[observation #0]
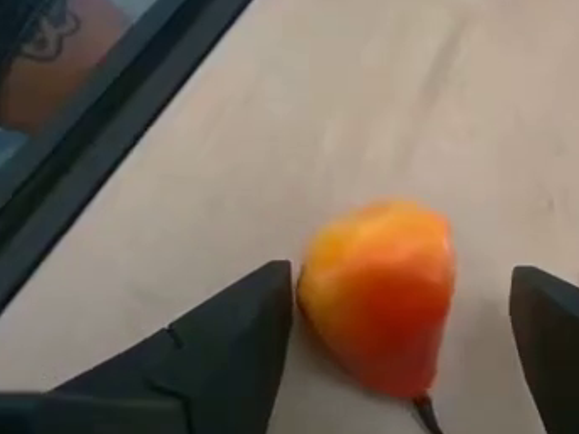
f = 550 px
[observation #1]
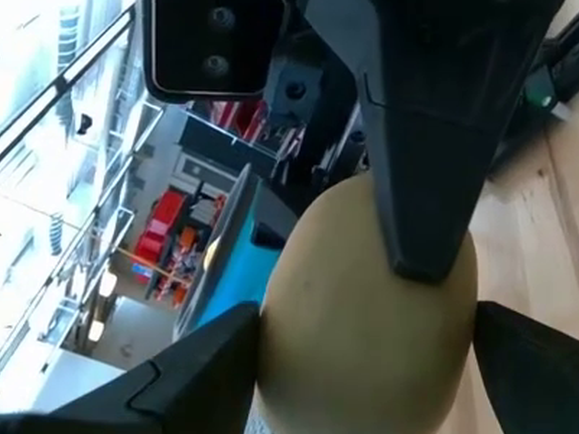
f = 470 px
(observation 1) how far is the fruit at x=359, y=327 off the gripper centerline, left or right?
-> left: 0.4 centimetres
